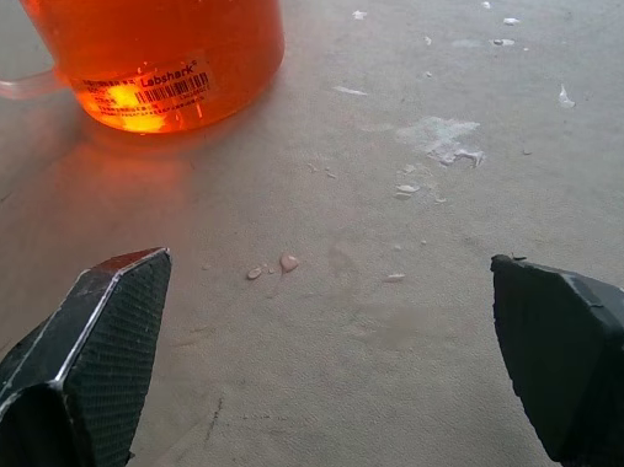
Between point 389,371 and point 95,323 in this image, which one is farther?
point 389,371

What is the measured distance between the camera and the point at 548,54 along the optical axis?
0.605 feet

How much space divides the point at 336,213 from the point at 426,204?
0.086ft

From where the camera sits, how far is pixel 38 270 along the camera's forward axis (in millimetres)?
141

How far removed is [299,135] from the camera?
170 mm

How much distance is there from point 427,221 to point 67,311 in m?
0.10

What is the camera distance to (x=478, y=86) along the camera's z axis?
0.18m

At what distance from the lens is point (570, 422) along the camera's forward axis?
75 millimetres

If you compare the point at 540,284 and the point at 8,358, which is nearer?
the point at 8,358

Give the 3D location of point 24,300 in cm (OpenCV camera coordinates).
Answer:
(-8.3, 1.9, 13.5)

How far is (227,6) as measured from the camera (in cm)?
15.5

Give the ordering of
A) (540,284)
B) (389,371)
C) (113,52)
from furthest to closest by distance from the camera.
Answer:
(113,52), (389,371), (540,284)

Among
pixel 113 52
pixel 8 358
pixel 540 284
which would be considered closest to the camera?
pixel 8 358

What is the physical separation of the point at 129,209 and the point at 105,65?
0.05m

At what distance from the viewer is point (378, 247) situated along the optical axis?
137 millimetres

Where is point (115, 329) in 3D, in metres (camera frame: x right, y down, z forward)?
(-0.029, 0.014, 0.071)

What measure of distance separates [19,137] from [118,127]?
1.73 inches

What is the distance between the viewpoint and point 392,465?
10.2cm

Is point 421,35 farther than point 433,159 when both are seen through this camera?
Yes

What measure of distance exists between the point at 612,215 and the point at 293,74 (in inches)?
4.68

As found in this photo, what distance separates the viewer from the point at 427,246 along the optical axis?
13.6 centimetres

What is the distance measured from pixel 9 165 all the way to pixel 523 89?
0.19 meters

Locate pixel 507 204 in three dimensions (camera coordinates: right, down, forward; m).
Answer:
(0.055, -0.008, 0.142)
